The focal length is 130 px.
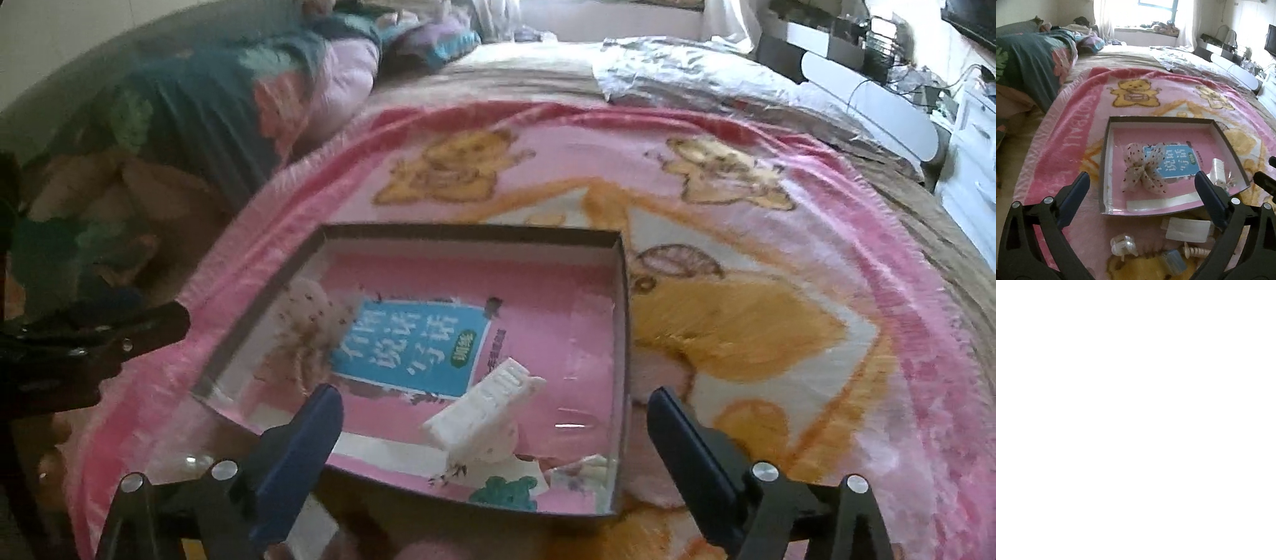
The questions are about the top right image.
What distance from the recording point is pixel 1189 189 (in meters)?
0.236

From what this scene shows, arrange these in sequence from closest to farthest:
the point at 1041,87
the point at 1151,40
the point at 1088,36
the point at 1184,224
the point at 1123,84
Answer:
the point at 1184,224
the point at 1041,87
the point at 1123,84
the point at 1088,36
the point at 1151,40

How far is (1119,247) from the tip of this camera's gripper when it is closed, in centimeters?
12.0

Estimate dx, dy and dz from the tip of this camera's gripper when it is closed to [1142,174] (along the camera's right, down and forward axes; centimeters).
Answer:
(0.6, 2.8, 10.0)

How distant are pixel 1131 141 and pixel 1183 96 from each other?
0.326 meters

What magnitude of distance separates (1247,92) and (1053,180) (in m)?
1.224

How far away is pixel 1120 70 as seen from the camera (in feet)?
1.835

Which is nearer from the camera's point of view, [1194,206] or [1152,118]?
[1194,206]

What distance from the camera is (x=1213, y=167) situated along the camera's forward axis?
240 millimetres

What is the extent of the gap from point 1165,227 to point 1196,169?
0.144 m

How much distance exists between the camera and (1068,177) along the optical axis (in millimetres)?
239

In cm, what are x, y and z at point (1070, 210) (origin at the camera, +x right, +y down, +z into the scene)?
(-4.6, 4.9, 7.4)

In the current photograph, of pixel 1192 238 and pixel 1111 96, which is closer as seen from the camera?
pixel 1192 238

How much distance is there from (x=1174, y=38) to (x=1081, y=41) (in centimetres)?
216.3

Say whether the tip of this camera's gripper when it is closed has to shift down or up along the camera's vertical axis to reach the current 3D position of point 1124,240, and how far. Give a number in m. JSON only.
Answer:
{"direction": "down", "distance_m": 0.109}

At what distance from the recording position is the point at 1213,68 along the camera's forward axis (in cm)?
97.7

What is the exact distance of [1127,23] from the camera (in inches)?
76.25

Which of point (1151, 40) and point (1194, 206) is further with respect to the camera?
point (1151, 40)

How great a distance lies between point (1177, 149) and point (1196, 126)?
4.42 inches

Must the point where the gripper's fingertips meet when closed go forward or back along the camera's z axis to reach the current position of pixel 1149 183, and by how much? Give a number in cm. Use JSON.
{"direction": "forward", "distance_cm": 8.9}

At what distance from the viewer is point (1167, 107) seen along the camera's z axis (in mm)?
422

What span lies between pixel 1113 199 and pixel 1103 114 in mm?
248

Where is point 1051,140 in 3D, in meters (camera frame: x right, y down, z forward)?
(-0.221, 0.002, 0.298)

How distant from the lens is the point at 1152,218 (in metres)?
0.196

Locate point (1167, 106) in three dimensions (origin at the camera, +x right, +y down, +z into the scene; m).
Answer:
(0.107, -0.113, 0.428)

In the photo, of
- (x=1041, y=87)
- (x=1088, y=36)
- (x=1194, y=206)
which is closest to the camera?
(x=1194, y=206)

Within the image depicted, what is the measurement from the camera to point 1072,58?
1.288 feet
